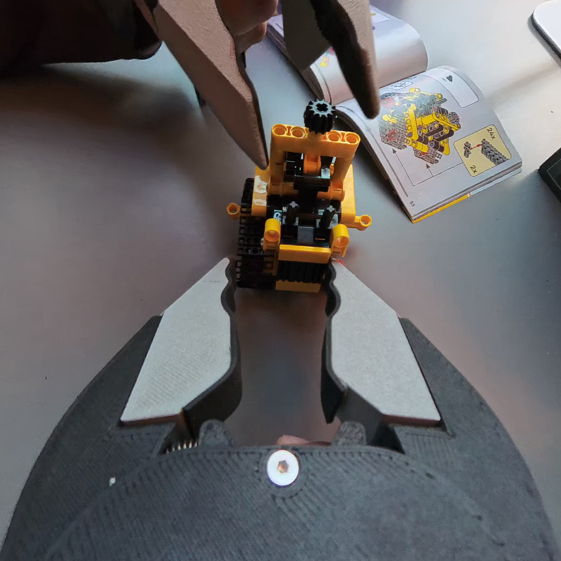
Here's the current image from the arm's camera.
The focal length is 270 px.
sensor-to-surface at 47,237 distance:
179 millimeters
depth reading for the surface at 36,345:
155 millimeters
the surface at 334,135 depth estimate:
120 millimeters
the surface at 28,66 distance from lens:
220 millimeters
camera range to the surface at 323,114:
107 millimeters
